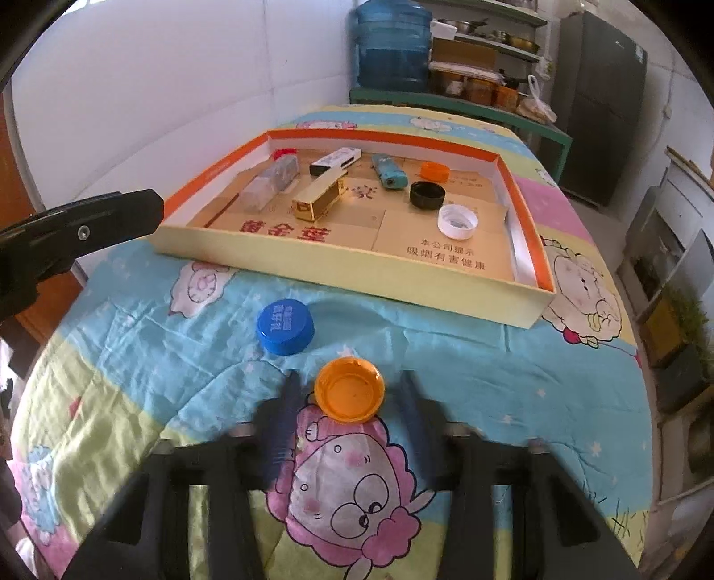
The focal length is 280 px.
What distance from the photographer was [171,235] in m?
0.170

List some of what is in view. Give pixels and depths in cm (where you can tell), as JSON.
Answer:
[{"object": "gold box", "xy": [319, 199], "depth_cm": 20.2}, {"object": "orange bottle cap", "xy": [348, 390], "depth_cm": 11.9}, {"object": "blue cap", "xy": [285, 327], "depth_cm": 13.4}, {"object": "teal lighter", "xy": [388, 172], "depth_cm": 23.1}, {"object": "shallow orange-rimmed box", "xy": [357, 272], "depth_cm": 14.9}, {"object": "clear box", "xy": [270, 185]}]

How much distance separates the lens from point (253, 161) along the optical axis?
29.9cm

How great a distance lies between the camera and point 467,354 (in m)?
0.137

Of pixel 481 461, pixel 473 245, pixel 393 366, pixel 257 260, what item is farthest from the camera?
pixel 473 245

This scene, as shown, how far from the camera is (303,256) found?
0.151m

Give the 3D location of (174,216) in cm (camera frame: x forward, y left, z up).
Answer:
(20.7, 16.4, 8.3)

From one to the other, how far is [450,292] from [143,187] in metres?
0.341

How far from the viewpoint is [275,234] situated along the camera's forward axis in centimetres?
20.0

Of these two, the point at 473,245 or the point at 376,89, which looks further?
the point at 376,89

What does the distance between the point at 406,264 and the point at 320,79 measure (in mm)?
720

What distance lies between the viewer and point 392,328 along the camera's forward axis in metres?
0.147

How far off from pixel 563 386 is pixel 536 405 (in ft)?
0.086

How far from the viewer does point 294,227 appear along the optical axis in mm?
205

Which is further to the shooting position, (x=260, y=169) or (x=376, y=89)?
(x=376, y=89)

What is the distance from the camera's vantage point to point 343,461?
105 millimetres

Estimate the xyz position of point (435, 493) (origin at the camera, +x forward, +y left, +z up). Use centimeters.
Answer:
(9.4, -3.6, -8.0)

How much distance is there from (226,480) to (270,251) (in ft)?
0.419
